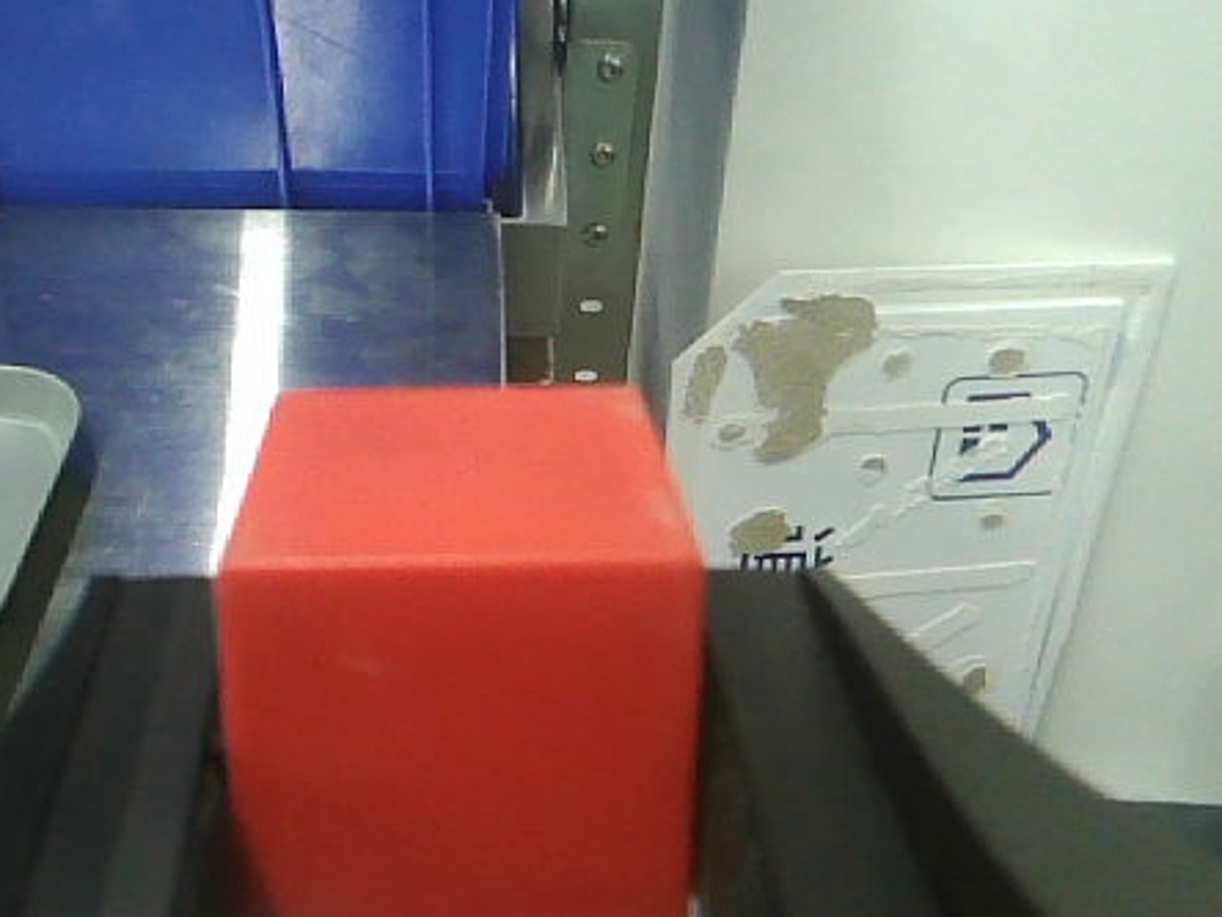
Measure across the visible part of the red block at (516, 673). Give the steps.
Actual size: about 3.3 cm
Edges: (221, 673), (700, 673)
Size in pixels = 700 - 221 = 479 px
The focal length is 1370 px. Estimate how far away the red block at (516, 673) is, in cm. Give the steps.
Distance = focal length * actual size / size in pixels = 1370 * 3.3 / 479 = 9.4 cm
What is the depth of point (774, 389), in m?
0.886
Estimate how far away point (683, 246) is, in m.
0.903
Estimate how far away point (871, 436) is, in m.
0.906
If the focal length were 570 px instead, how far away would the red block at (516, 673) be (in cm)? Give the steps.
Distance = focal length * actual size / size in pixels = 570 * 3.3 / 479 = 3.9 cm
